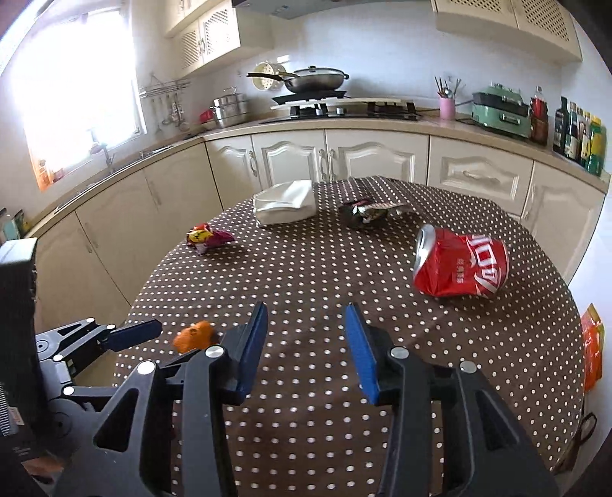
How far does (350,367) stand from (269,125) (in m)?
1.047

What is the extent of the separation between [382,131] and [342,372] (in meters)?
0.814

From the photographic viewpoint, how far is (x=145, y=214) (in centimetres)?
103.9

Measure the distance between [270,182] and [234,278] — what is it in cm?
98.7

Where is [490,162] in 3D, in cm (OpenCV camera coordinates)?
(62.4, -29.5, 57.0)

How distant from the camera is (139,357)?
0.173 meters

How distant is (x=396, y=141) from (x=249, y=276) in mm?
738

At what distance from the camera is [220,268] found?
27.9cm

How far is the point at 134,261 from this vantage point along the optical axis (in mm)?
1028

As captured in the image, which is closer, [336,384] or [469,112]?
[336,384]

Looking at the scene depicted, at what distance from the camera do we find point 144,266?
1.092 metres

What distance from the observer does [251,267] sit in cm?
27.4

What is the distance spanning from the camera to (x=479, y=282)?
0.161m

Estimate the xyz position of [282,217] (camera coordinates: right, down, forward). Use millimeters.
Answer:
(-32, -46, 332)

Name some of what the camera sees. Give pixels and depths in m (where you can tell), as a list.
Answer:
- orange bag [592, 344]
- crushed red can [461, 264]: 0.190 m

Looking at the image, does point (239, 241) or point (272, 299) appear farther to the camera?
point (239, 241)

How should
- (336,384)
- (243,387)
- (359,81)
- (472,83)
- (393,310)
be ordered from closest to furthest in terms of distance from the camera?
(243,387)
(336,384)
(393,310)
(472,83)
(359,81)

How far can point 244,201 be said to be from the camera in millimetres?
437
